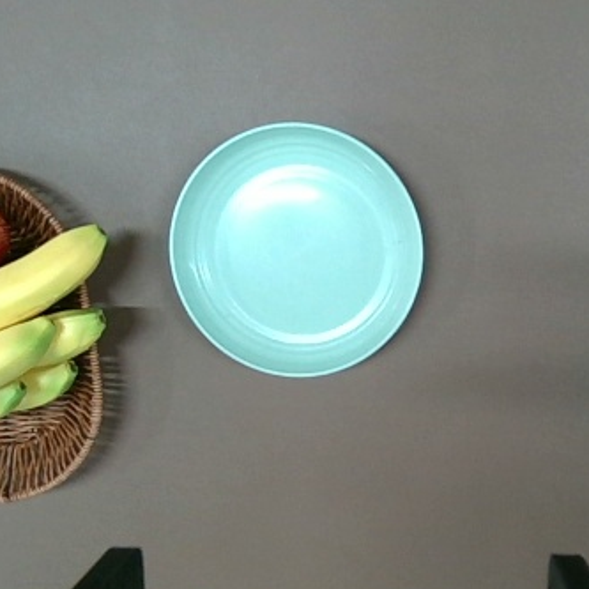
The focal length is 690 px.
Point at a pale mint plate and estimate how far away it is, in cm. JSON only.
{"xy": [298, 250], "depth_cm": 55.3}
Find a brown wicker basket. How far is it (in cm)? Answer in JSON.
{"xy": [9, 458], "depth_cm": 58.8}
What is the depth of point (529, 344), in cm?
57.2
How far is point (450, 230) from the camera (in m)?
0.553
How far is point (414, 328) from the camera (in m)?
0.570
